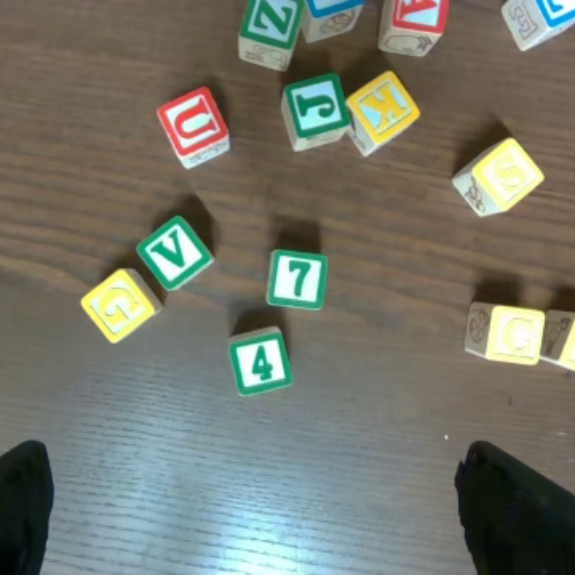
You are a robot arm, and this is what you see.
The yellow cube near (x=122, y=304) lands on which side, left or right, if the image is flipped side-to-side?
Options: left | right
right
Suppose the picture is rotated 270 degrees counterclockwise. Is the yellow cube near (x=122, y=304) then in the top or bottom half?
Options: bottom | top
top
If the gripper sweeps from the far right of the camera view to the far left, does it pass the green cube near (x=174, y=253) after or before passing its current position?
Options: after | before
after
